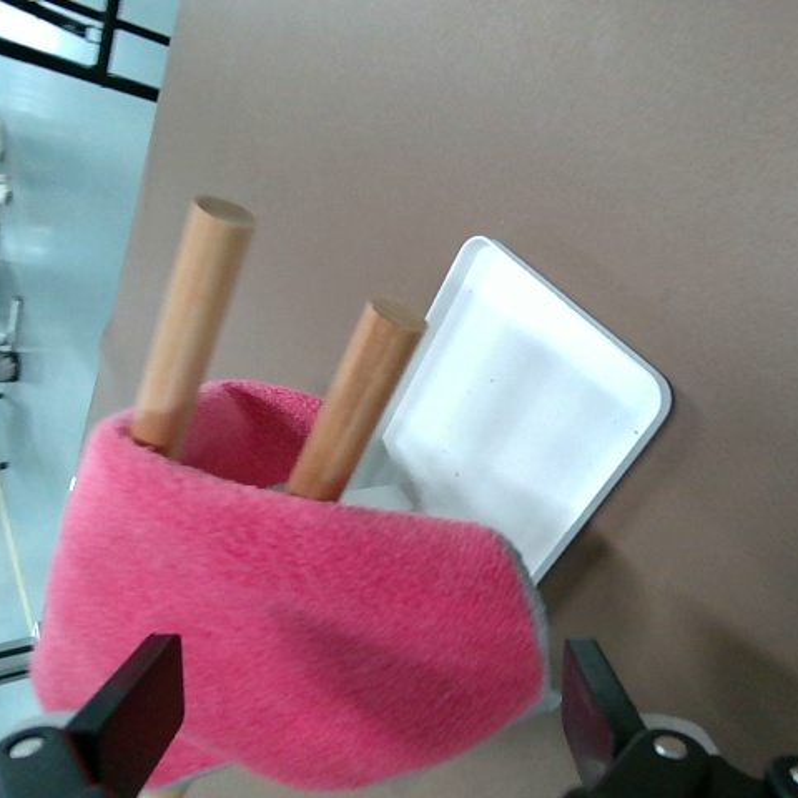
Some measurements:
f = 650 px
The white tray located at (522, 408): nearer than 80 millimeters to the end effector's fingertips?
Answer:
Nope
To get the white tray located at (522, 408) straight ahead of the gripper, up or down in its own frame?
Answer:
Up
